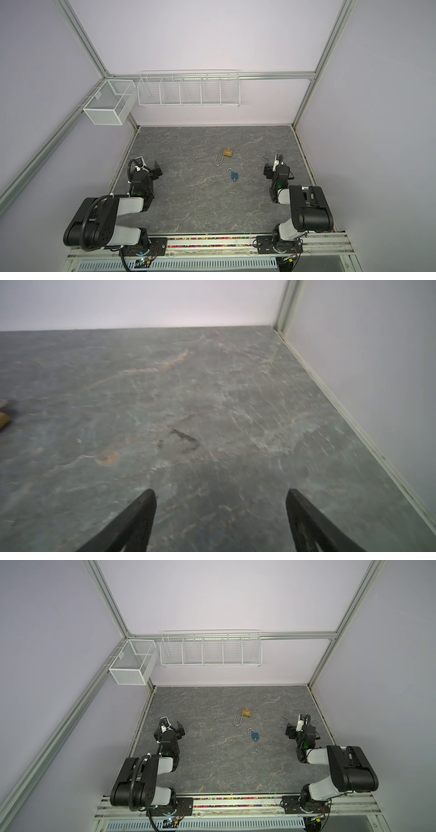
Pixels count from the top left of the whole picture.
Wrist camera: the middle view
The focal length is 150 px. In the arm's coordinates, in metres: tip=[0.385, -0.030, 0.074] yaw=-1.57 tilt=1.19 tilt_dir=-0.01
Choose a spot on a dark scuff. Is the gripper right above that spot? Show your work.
Dark scuff: pixel (187, 438)
Where the gripper would land: (218, 517)
Offset right in the picture ~ -0.037 m
Offset up in the picture ~ 0.078 m
Picture right, in the arm's axes = (cos(yaw), sin(yaw)) = (cos(-1.57), sin(-1.57)) = (0.001, -1.000)
Picture up, in the arm's axes = (-sin(yaw), cos(yaw)) = (1.000, 0.001)
Move = offset right * picture right + offset up * picture up = -0.037 * (0.001, -1.000) + 0.078 * (1.000, 0.001) = (0.078, 0.037) m
Goal = tip + move = (0.385, -0.030) + (0.078, 0.037) = (0.463, 0.007) m
Distance to move = sqrt(0.078**2 + 0.037**2) = 0.086 m
Lined up (within 0.02 m)? 0.086 >= 0.02, so no
